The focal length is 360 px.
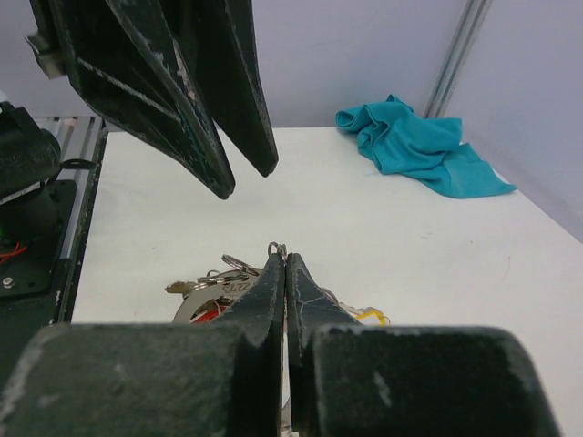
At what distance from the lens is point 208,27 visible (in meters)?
0.145

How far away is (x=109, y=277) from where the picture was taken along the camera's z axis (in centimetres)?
39.5

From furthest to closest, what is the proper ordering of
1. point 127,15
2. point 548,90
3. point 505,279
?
point 548,90
point 505,279
point 127,15

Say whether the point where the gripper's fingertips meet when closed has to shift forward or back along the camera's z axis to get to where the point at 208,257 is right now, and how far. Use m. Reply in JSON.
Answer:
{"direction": "forward", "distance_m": 0.283}

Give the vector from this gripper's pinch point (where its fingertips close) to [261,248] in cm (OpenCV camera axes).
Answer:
(-3.6, 1.9, 30.4)

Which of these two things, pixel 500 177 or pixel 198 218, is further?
pixel 500 177

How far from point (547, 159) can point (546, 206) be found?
0.080 m

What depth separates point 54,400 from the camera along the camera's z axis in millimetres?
30

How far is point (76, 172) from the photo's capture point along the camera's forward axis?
52.8 centimetres

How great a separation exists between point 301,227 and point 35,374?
1.513 feet

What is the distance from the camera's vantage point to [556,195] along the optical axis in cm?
59.4

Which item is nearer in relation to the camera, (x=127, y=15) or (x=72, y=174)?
(x=127, y=15)

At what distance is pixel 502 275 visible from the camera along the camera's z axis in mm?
467

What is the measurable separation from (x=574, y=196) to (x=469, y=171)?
0.160 metres

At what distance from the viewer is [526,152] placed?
63.6cm

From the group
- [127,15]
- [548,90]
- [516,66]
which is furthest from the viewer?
[516,66]

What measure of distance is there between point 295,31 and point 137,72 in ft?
1.894

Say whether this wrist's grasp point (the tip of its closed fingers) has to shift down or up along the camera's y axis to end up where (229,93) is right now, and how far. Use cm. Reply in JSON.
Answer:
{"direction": "up", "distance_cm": 7.3}

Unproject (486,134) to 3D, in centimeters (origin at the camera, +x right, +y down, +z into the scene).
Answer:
(39.8, -17.4, 71.7)

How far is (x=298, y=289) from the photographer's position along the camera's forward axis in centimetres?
10.2

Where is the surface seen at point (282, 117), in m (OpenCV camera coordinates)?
(-0.018, -0.216, 0.753)

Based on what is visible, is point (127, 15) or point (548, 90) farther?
point (548, 90)

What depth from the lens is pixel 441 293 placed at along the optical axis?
1.418 ft

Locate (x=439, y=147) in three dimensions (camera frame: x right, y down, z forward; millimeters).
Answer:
(270, -131, 644)

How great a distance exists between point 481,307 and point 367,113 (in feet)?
1.244

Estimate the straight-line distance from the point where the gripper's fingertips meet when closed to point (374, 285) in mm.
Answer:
305

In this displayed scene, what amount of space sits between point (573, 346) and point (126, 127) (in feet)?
1.620
